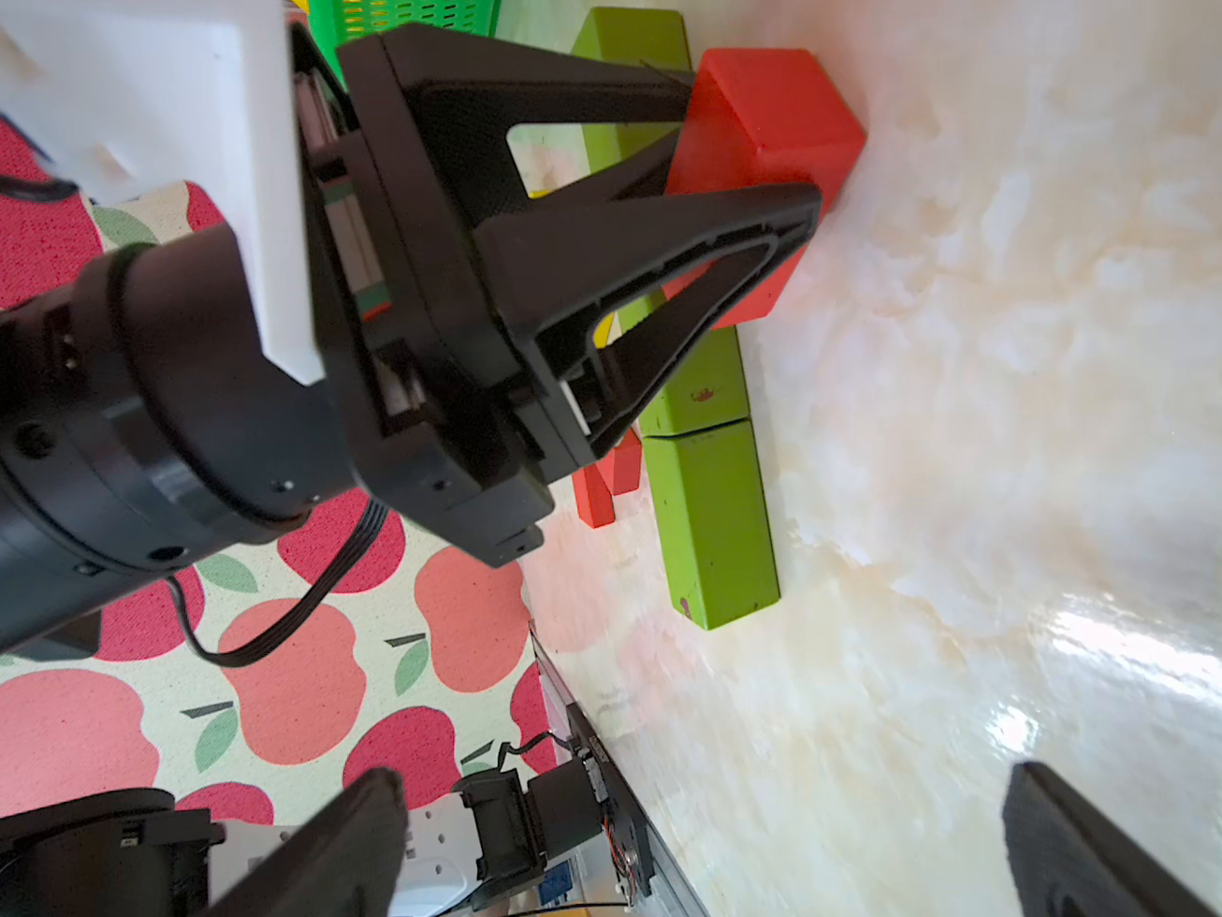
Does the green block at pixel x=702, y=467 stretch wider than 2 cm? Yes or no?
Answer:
yes
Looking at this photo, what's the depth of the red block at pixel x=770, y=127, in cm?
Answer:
The camera is 13.1 cm from the red block at pixel x=770, y=127.
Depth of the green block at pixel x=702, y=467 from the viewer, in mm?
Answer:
The green block at pixel x=702, y=467 sits about 203 mm away.
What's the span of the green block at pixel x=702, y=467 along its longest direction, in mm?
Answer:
Roughly 59 mm at its longest.
